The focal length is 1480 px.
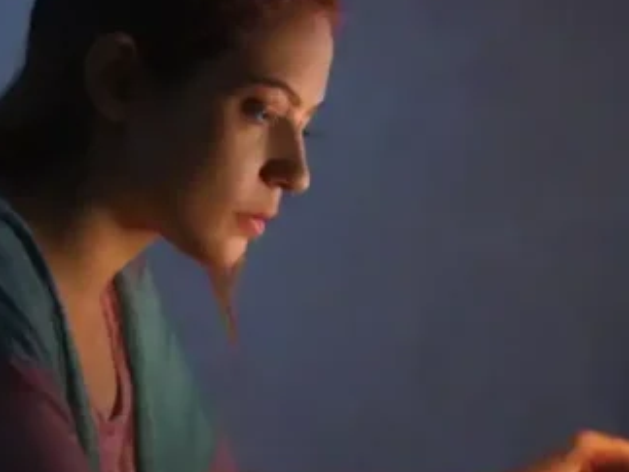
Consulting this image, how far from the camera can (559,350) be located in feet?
7.45

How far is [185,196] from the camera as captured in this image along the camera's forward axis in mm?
1137

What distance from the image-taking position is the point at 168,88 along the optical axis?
113 cm

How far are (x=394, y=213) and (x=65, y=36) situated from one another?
1.12 metres

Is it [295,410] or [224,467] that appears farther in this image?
[295,410]

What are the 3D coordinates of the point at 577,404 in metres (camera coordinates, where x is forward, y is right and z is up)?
(2.27, 0.41, -0.26)

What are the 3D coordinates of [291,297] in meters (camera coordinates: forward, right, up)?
(2.20, -0.03, -0.09)

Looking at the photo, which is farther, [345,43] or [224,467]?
[345,43]

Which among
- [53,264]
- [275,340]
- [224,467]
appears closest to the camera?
[53,264]

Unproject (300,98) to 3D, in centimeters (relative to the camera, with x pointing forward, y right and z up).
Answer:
(116, -1, 11)

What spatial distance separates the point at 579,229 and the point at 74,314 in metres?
1.23

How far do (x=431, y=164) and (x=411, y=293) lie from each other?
0.64 ft

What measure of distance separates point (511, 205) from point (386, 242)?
0.20 m

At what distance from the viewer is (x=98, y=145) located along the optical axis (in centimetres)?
117

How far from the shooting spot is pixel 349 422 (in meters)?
2.23

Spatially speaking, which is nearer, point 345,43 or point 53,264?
point 53,264

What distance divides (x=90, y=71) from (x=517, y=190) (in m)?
1.22

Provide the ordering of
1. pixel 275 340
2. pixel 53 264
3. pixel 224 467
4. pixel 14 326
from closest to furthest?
pixel 14 326
pixel 53 264
pixel 224 467
pixel 275 340

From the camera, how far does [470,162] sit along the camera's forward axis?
225 centimetres

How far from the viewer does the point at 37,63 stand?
1.19m

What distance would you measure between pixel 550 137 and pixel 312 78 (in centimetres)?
116

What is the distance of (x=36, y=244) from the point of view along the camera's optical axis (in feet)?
3.50

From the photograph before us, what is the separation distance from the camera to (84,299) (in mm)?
1210
